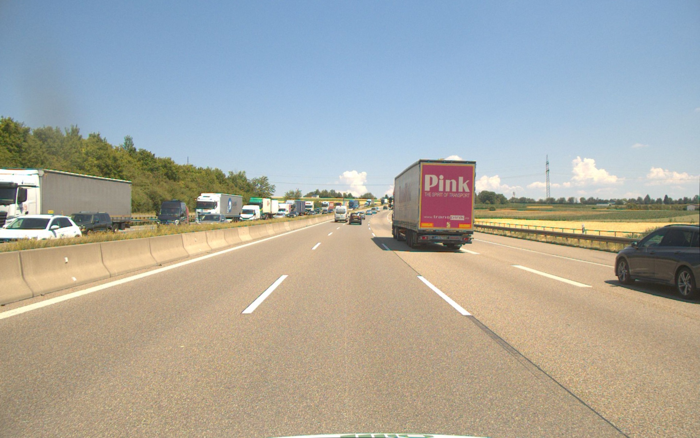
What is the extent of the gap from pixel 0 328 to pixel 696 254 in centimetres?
1222

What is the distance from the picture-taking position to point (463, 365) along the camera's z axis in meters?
6.23

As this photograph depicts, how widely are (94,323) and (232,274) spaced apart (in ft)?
23.5

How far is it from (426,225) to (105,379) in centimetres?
2088

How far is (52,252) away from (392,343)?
806 centimetres

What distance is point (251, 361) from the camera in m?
6.29

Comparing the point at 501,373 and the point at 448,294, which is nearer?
the point at 501,373

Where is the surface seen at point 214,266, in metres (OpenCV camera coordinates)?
(-4.28, 1.46, 17.83)

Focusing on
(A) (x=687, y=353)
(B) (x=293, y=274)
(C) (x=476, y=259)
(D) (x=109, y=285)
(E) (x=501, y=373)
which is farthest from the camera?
(C) (x=476, y=259)

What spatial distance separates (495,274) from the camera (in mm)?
16422

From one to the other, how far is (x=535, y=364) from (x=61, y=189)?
36.7 metres

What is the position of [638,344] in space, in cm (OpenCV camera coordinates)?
(357, 155, 743)

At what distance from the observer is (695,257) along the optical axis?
11.7 meters

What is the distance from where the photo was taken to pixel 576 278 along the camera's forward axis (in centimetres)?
1561

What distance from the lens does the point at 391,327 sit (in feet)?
27.1

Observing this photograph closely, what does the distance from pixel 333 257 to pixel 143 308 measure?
506 inches

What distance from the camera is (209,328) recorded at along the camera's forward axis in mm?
8123

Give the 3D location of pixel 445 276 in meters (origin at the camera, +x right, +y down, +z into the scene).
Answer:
(2.41, 1.55, 15.79)

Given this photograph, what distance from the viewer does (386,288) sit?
12855 millimetres

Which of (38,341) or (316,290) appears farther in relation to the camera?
(316,290)

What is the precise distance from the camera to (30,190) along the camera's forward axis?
33.5 metres

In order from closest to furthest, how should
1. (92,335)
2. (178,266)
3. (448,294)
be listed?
1. (92,335)
2. (448,294)
3. (178,266)

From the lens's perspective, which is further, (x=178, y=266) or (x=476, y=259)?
(x=476, y=259)
